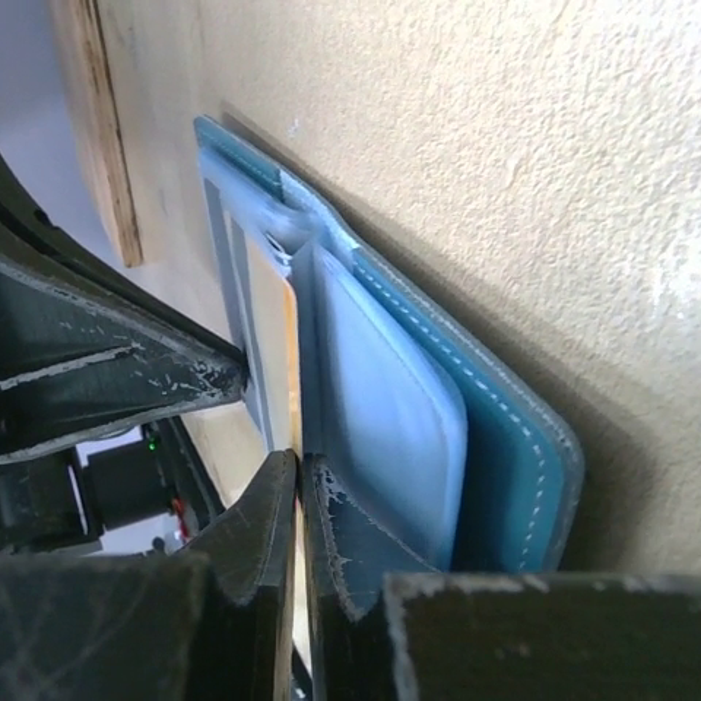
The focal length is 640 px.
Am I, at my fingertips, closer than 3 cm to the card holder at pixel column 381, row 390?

No

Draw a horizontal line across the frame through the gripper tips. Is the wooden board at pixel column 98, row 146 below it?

No

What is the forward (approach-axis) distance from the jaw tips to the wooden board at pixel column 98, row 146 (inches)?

11.9 in

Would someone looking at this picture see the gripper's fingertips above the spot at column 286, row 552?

Yes

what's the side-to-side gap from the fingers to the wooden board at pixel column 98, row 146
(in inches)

Left 5.3 in

